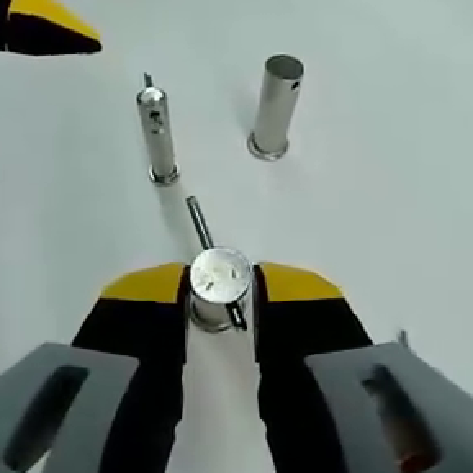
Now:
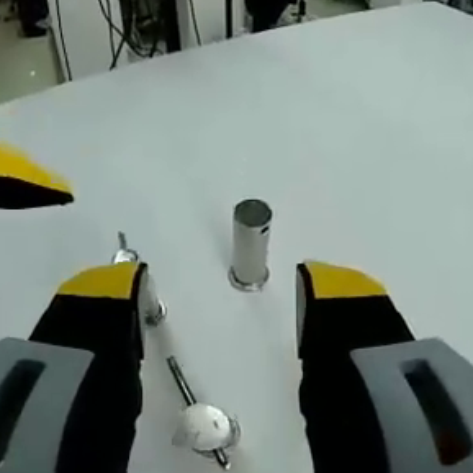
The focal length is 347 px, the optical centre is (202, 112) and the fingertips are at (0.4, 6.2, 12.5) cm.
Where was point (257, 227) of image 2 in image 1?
[288, 80]
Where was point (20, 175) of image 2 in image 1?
[48, 16]
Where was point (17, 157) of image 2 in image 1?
out of view
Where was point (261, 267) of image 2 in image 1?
[282, 136]
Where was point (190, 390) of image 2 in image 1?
[208, 232]
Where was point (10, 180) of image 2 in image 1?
[38, 20]
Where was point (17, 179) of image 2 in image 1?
[44, 19]
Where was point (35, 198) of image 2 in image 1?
[60, 44]
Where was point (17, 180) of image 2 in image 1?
[44, 21]
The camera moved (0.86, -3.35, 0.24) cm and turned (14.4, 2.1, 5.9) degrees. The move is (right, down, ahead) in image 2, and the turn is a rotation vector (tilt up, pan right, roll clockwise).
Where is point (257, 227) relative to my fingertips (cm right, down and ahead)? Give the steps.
Match in image 1: (288, 80)
Lens distortion: too large to triangulate
Estimated depth ~ 16.0 cm
Right of the camera ~ 2.6 cm
Down from the camera ~ 5.6 cm
Offset = (right, down, depth) - fingertips = (2.6, 5.6, 16.0) - (0.4, 6.2, 12.5) = (2.2, -0.6, 3.5) cm
Between the fingers? no
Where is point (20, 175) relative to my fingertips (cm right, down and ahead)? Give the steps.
Match in image 1: (48, 16)
Lens distortion: too large to triangulate
Estimated depth ~ 14.1 cm
Right of the camera ~ -8.3 cm
Down from the camera ~ 2.9 cm
Offset = (right, down, depth) - fingertips = (-8.3, 2.9, 14.1) - (0.4, 6.2, 12.5) = (-8.7, -3.3, 1.6) cm
Between the fingers? no
